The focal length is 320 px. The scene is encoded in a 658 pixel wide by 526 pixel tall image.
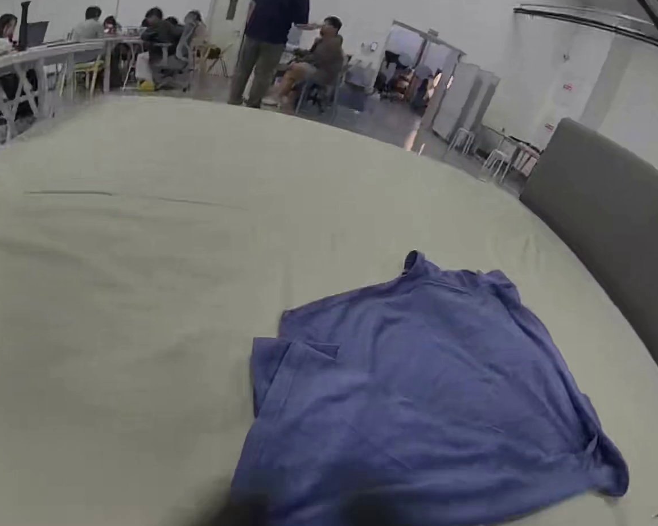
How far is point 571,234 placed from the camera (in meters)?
1.143

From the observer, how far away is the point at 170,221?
1.434 feet

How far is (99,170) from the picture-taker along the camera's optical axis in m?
0.517

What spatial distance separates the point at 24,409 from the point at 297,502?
0.242 m

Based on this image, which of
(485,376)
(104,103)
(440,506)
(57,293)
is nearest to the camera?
(440,506)

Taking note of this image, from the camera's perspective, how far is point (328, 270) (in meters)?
0.446

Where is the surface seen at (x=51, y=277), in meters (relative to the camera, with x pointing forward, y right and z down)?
(0.287, -0.320, 0.000)

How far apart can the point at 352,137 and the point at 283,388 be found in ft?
3.760

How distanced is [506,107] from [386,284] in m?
8.507

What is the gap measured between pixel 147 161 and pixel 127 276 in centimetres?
37.6

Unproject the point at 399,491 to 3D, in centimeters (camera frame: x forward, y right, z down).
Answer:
(21.5, 6.2, 18.2)

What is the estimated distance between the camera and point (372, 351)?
0.342 metres

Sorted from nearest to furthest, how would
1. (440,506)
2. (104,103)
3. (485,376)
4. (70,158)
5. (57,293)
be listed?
(440,506) → (57,293) → (485,376) → (70,158) → (104,103)

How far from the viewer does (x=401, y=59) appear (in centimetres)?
639.1

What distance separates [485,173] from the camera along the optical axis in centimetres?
537.7

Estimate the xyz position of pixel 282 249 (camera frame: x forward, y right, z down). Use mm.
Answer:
(455, -66, -20)

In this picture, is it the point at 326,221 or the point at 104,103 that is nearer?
the point at 326,221

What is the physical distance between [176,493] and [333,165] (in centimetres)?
80.2

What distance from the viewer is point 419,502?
213 mm

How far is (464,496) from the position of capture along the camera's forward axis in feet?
0.741

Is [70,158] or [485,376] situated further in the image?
[70,158]

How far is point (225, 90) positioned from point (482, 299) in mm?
5126

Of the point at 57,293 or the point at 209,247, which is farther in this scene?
the point at 209,247
